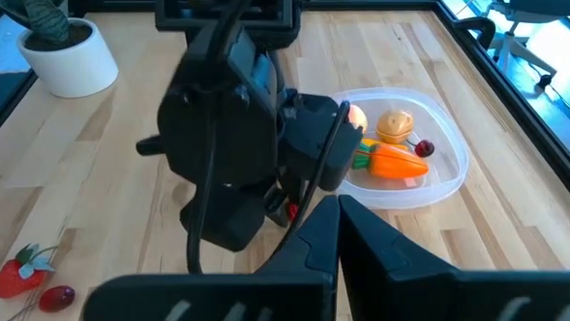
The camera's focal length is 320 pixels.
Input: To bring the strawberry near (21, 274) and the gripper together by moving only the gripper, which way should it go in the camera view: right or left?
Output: Left.
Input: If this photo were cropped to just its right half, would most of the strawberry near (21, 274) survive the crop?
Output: No.
